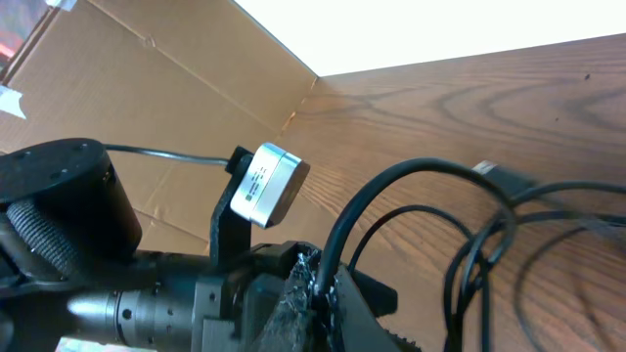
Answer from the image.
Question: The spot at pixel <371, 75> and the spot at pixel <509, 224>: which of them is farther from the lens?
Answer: The spot at pixel <371, 75>.

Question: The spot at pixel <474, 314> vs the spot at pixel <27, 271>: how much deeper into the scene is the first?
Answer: 185mm.

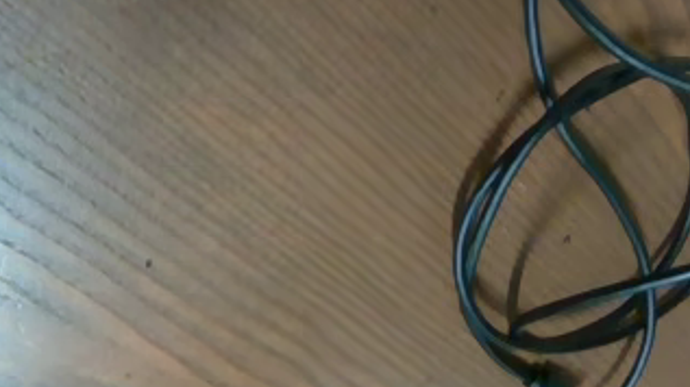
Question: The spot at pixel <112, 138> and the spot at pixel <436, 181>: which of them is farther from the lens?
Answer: The spot at pixel <436, 181>.

